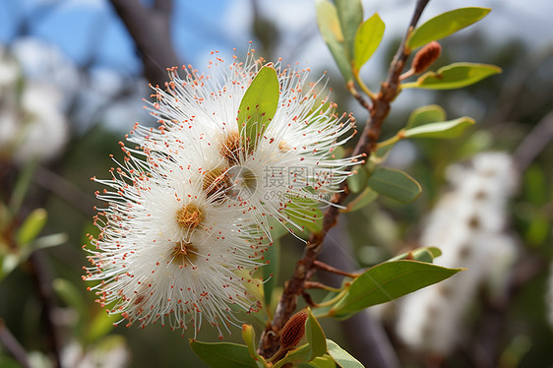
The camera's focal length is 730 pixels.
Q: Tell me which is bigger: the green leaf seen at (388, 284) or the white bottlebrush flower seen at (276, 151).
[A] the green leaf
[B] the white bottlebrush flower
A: B
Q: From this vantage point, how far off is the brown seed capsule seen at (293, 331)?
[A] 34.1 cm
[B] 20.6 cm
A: B
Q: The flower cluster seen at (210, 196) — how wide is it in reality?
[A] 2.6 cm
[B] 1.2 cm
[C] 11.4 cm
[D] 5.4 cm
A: D
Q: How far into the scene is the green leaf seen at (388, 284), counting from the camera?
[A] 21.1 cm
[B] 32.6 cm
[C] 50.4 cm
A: A
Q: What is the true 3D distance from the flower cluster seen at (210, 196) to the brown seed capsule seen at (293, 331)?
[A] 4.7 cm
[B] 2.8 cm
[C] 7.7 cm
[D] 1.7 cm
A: A
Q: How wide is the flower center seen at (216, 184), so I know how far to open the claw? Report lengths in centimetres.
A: 0.9 cm
